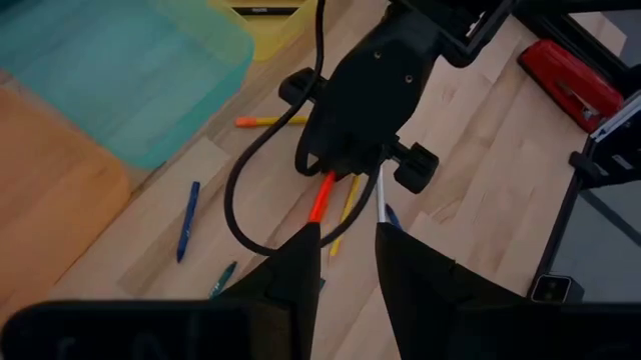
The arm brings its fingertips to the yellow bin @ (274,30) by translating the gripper 7.7 centimetres to the left, 10.1 centimetres up and 39.1 centimetres forward.
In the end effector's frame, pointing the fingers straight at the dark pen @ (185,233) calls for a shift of 15.7 centimetres to the left and 11.3 centimetres down.
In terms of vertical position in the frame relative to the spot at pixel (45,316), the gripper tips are further up.
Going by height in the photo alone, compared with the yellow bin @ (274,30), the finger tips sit lower.
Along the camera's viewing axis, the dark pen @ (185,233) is 34.5 centimetres out.
